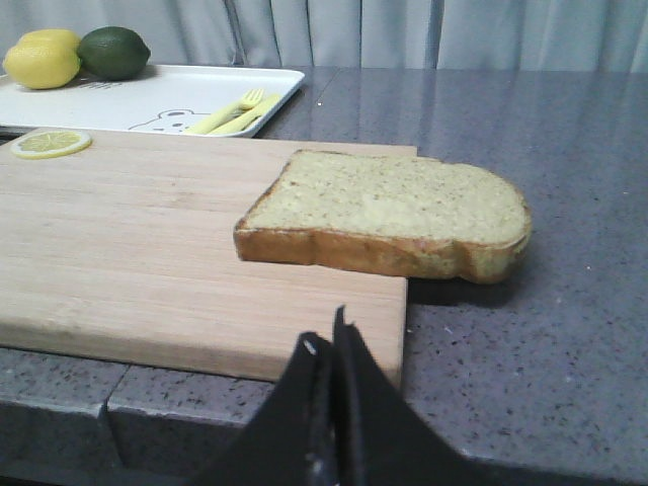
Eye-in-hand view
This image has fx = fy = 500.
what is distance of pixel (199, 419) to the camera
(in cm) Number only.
18.6
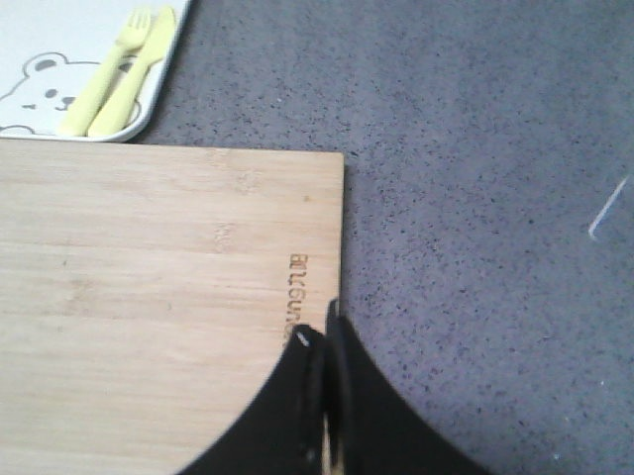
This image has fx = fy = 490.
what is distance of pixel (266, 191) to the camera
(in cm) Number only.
31.3
